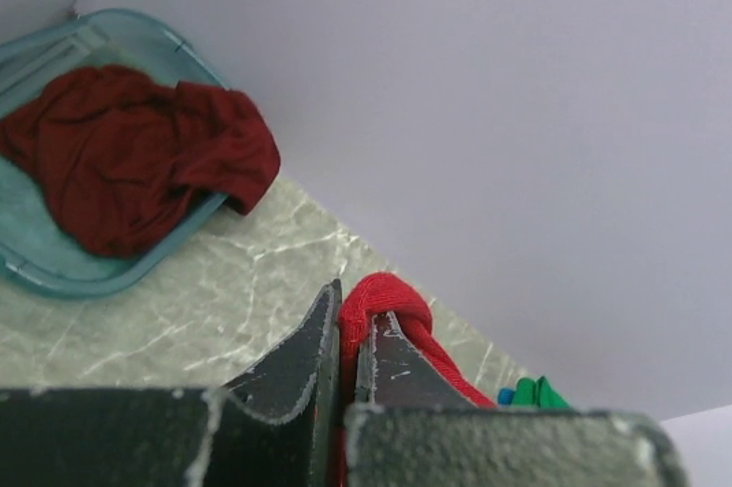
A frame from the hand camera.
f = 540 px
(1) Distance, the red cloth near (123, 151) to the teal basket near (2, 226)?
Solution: 15 cm
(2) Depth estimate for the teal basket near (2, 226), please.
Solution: 52 cm
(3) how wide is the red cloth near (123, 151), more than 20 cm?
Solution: Yes
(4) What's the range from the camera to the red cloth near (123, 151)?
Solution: 61 cm
